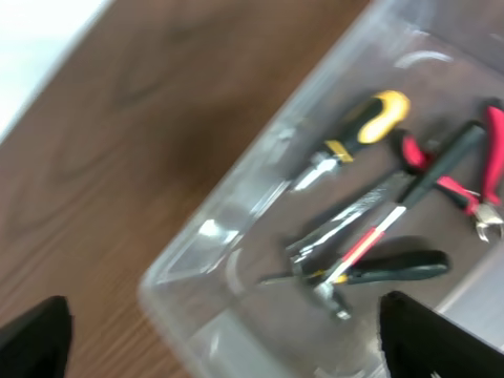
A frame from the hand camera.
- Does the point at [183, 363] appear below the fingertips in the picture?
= yes
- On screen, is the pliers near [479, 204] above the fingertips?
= yes
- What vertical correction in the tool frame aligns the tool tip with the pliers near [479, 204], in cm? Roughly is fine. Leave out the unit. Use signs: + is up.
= -5
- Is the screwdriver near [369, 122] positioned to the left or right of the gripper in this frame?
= right
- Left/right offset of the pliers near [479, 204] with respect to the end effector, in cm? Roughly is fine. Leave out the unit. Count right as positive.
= 19
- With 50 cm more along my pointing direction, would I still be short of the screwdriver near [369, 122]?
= no
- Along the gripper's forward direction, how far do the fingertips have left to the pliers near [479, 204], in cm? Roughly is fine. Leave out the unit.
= 16
